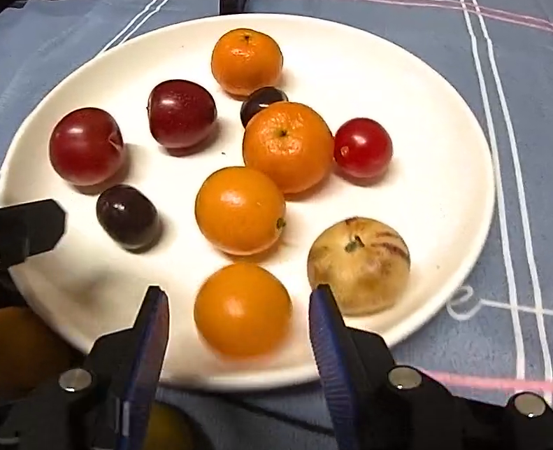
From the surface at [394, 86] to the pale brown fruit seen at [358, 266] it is fourteen centimetres.
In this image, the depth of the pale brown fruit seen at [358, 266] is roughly fifteen centimetres.
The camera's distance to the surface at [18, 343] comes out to fourteen centimetres.
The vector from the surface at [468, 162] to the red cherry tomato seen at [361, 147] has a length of six centimetres.
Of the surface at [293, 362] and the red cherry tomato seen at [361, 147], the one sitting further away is the red cherry tomato seen at [361, 147].
